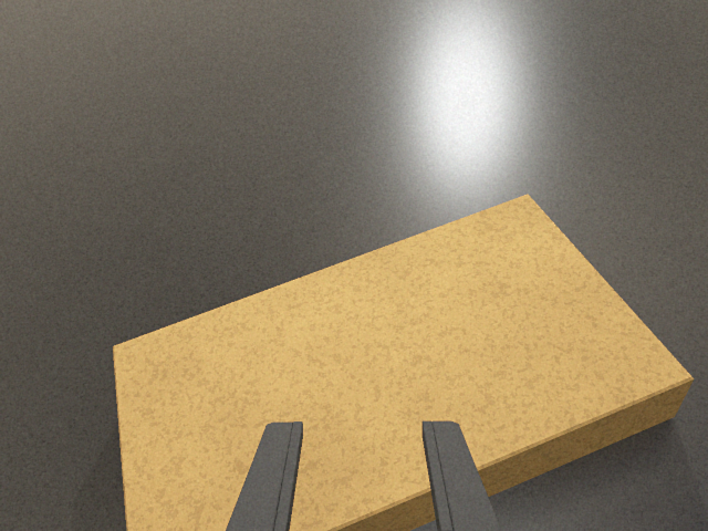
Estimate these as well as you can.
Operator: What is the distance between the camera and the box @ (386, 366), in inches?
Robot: 8.2 in
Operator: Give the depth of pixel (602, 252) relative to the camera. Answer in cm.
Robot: 26.1 cm
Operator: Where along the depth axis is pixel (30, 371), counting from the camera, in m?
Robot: 0.266 m
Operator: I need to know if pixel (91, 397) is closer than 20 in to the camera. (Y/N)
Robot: Y
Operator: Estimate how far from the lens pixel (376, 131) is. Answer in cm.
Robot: 34.7 cm
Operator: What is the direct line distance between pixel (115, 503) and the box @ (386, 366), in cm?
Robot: 11.2 cm
